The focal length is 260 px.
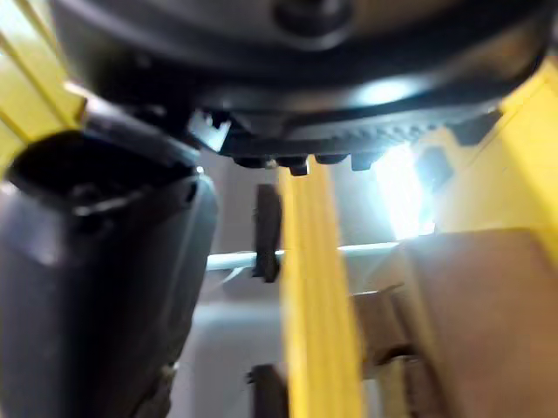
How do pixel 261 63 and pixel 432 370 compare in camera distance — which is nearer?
pixel 261 63

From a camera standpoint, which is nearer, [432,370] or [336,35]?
[336,35]

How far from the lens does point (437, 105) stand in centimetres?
4.8

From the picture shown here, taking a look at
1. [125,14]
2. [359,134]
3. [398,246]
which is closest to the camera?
[125,14]

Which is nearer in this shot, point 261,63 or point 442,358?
point 261,63

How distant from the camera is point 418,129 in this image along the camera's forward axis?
2.16 inches

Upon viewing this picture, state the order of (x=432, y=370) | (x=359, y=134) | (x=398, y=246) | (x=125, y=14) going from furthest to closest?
(x=398, y=246)
(x=432, y=370)
(x=359, y=134)
(x=125, y=14)

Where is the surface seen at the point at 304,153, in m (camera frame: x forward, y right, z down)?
(0.071, 0.005, -0.017)

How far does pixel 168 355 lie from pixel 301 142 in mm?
64

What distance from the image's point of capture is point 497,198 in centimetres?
64.3

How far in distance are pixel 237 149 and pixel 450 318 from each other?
475 mm

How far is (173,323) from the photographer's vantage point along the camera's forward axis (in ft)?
0.215

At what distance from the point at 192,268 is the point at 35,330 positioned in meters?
0.030

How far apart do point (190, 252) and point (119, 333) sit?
2.0cm

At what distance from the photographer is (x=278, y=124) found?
0.056 meters

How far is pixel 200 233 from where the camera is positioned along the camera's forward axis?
65 millimetres

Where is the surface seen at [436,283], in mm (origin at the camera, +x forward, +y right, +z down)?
(448, 250, 112)

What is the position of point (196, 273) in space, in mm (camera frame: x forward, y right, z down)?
(72, -24, 16)

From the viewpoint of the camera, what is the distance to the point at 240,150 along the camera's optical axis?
72 millimetres

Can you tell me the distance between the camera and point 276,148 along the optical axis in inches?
2.67

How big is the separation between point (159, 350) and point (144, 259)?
2.9 cm

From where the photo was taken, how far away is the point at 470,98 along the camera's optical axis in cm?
4.7
